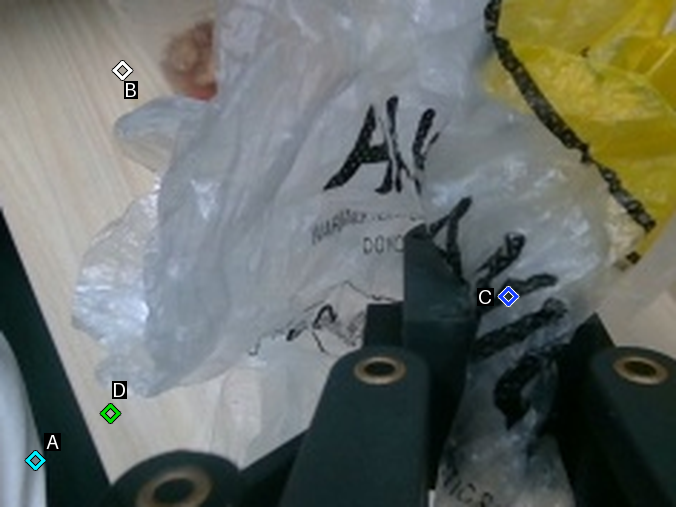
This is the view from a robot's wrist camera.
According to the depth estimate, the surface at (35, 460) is twenty-seven centimetres from the camera.
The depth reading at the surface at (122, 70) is thirty centimetres.
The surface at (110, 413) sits twenty-two centimetres from the camera.
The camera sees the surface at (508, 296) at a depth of eight centimetres.
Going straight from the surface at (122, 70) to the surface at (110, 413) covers sixteen centimetres.
